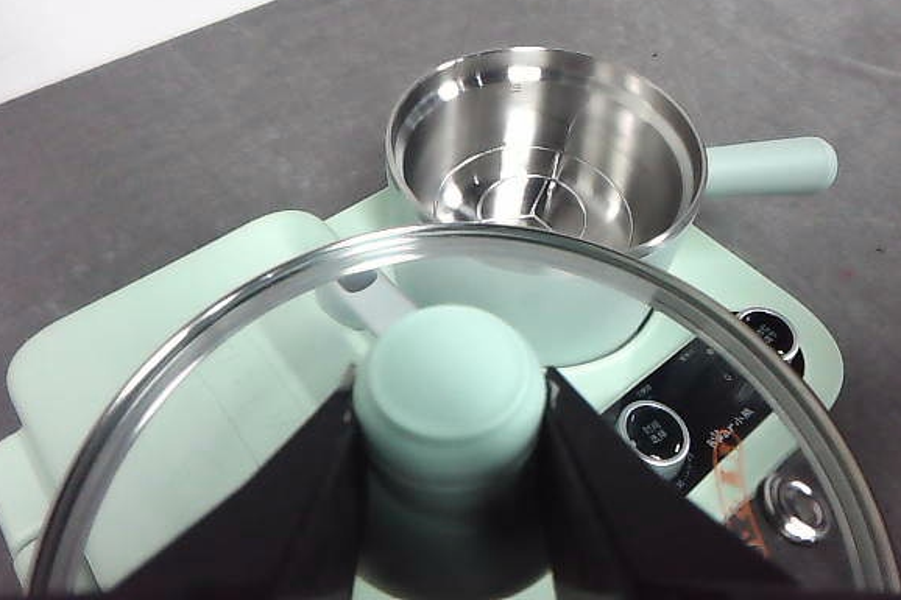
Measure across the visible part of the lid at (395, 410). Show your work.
True span ≈ 14.7 cm
Opposite edges: (106, 410), (825, 410)
Span in the image = 825 - 106 = 719 px
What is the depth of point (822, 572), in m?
0.298
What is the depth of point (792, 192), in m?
0.387
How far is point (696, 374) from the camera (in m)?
0.356
